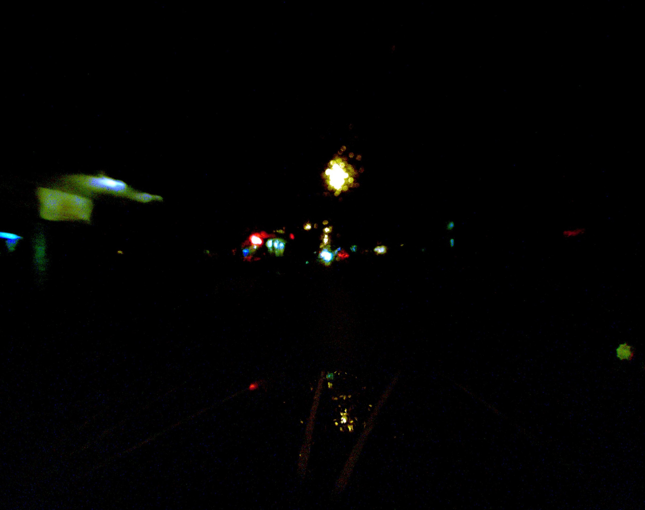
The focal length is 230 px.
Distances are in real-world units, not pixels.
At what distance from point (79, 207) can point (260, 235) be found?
51.9 feet

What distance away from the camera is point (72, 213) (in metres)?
6.52

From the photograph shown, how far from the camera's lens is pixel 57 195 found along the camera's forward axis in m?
6.16

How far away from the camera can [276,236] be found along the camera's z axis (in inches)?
999

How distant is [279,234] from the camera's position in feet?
98.7

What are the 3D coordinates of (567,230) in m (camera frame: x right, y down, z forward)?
(9.66, -1.08, 8.98)

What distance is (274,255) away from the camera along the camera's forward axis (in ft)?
103

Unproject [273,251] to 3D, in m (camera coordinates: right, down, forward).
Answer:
(-6.90, -0.86, 31.31)

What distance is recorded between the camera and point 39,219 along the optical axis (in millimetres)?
5763

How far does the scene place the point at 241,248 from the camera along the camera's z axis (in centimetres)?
1915

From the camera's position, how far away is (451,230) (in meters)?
16.7

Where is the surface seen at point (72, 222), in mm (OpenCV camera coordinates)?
(-7219, -1016, 6511)

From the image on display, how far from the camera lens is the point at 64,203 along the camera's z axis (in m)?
6.31

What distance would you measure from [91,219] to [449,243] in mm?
19879
